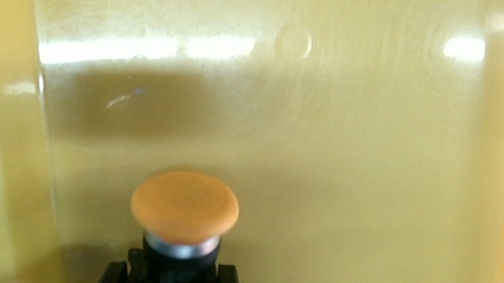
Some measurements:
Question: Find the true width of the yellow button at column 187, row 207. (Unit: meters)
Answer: Around 0.037 meters

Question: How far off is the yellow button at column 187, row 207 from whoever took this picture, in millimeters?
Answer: Around 134 millimeters

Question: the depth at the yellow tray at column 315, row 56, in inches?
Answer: Around 6.8 inches

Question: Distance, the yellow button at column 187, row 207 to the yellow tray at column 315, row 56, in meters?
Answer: Around 0.091 meters

